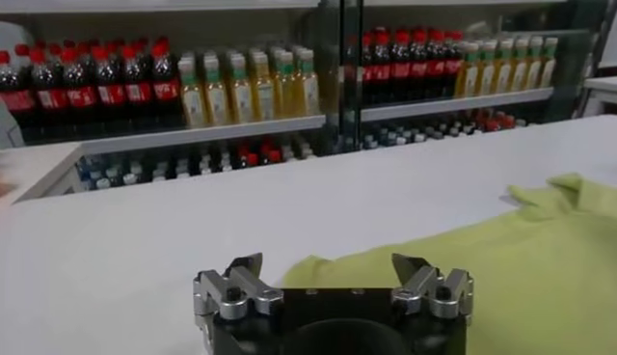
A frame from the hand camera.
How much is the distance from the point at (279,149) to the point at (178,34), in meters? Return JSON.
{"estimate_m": 0.530}
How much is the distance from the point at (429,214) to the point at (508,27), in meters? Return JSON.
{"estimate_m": 1.517}
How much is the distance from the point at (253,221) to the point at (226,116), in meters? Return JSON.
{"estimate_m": 0.667}
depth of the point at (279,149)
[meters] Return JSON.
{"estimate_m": 1.210}
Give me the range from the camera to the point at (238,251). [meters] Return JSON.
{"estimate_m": 0.334}
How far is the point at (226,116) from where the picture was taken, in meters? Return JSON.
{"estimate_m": 0.973}
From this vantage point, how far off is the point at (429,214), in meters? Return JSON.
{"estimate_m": 0.384}
